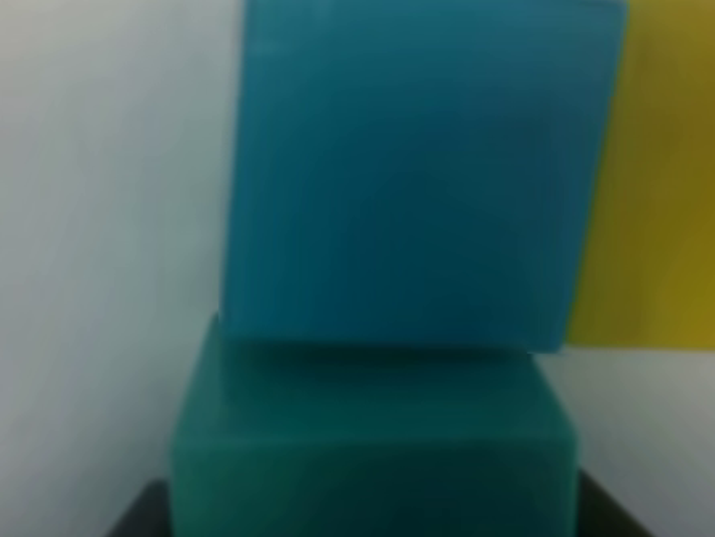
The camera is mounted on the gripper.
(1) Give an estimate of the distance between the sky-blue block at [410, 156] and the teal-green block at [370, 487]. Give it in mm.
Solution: Close to 35 mm.
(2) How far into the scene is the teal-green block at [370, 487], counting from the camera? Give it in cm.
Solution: Its depth is about 9.8 cm.
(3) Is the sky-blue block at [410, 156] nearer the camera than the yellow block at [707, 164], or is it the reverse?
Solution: Pretty sure it's the sky-blue block.
